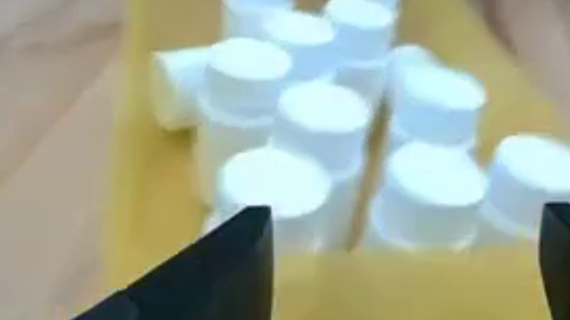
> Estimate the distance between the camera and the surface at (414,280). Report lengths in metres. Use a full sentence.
Along the camera's viewing axis, the surface at (414,280) is 0.220 m out.
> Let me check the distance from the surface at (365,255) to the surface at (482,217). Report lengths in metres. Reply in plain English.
Straight-line distance, the surface at (365,255) to the surface at (482,217): 0.058 m.
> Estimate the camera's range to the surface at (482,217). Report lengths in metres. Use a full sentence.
From the viewpoint of this photo, the surface at (482,217) is 0.246 m away.
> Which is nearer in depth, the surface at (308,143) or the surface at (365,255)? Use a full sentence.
Between the surface at (308,143) and the surface at (365,255), the one more in the foreground is the surface at (365,255).
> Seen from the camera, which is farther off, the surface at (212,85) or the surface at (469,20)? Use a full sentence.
Comparing the surface at (212,85) with the surface at (469,20), the object at greater depth is the surface at (469,20).
